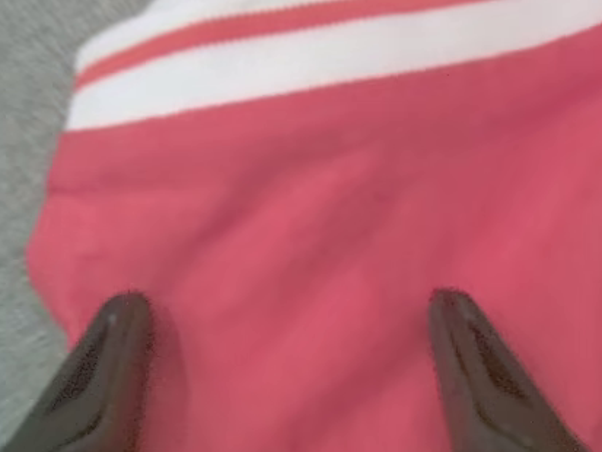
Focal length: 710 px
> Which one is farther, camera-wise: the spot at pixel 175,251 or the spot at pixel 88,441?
spot at pixel 175,251
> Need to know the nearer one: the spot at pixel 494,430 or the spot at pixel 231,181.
spot at pixel 494,430
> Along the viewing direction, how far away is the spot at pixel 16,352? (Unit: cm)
12.1
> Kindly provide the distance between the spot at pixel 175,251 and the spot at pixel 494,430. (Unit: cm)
5.1
